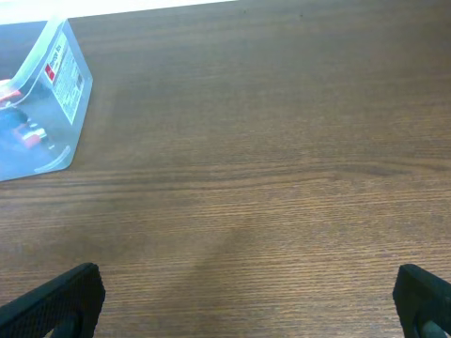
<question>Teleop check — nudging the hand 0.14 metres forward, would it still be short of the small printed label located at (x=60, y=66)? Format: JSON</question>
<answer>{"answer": true}</answer>
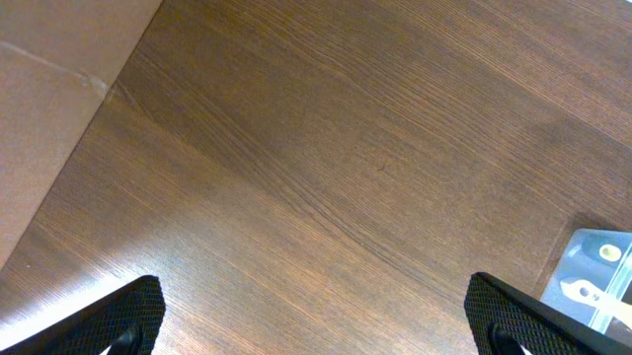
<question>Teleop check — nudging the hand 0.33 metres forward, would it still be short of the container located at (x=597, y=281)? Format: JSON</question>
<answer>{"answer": false}</answer>
